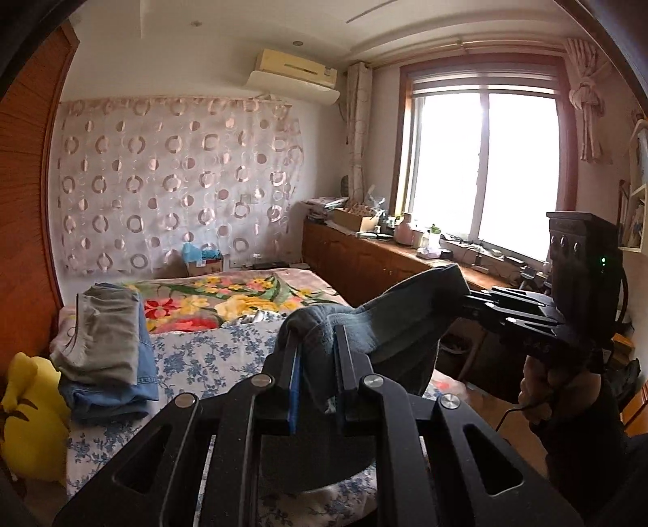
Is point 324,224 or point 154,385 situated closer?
point 154,385

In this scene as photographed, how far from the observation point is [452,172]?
1717mm

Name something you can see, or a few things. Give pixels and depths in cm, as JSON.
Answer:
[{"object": "dark blue-grey pants", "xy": [409, 316], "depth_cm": 15.7}, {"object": "bed", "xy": [227, 349], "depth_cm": 49.5}]

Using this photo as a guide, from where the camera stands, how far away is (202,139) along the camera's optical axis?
1737mm

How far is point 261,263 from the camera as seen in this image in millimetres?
2408

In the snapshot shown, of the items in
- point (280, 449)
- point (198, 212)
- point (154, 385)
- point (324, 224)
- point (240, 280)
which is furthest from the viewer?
point (324, 224)

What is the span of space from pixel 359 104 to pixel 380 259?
5.162 ft

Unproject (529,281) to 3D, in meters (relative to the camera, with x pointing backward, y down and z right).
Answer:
(-1.037, 0.039, 1.193)

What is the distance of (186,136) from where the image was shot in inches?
64.76

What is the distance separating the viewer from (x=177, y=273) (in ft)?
6.66

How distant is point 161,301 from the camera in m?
1.10

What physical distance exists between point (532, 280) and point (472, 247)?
55.9 cm

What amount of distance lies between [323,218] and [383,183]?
0.67 metres

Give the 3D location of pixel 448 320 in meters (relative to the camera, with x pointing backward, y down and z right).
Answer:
(-0.170, 0.035, 0.099)

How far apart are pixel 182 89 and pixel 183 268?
5.226 ft

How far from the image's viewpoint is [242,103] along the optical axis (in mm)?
1781

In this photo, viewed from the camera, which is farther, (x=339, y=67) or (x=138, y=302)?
(x=339, y=67)

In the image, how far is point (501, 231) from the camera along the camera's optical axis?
4.668 ft
